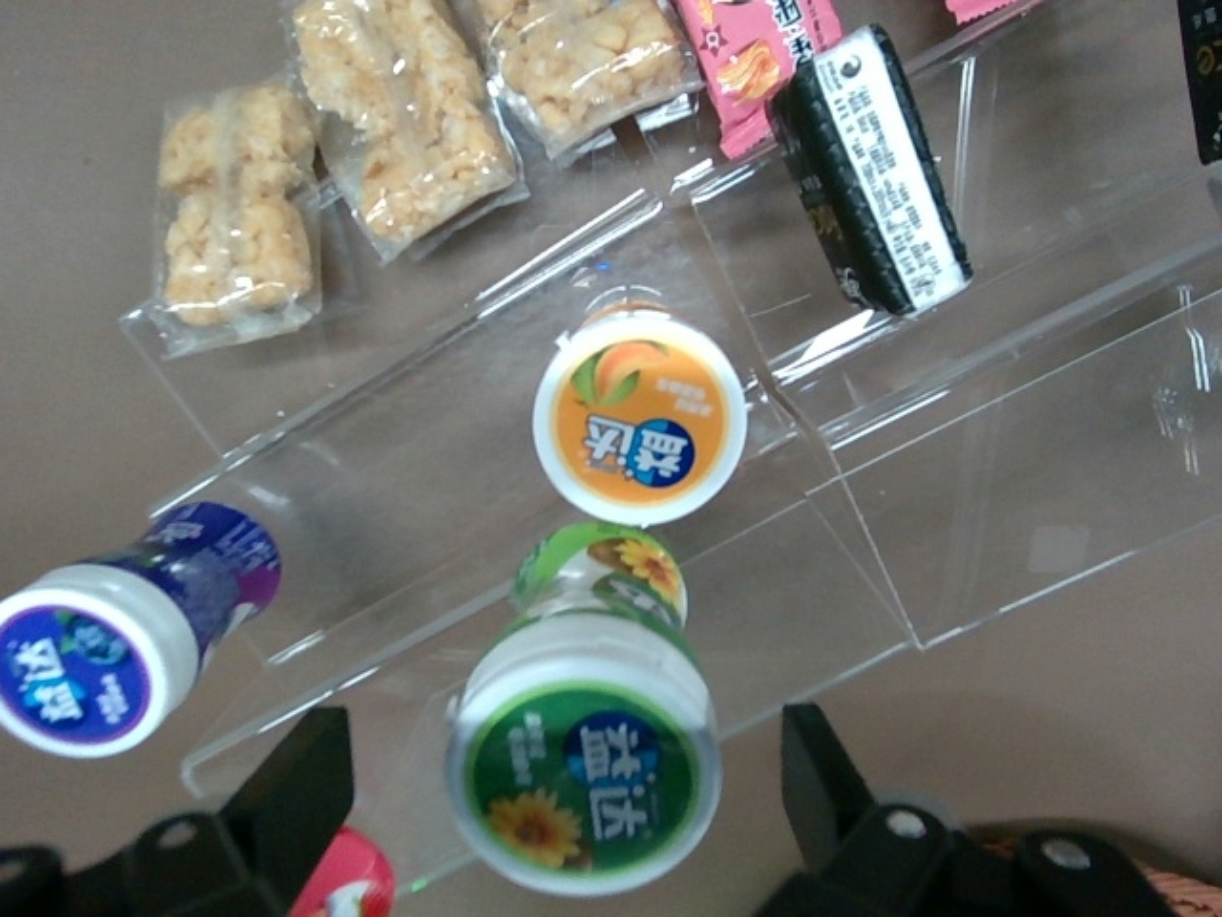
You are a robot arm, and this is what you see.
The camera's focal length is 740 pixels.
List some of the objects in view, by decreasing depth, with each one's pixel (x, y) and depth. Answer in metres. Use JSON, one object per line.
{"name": "clear acrylic display rack", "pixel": [1053, 423], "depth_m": 0.354}
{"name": "pink snack package", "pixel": [747, 50], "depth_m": 0.260}
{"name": "purple lid bottle", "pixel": [96, 652], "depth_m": 0.206}
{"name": "black snack package", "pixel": [848, 128], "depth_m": 0.194}

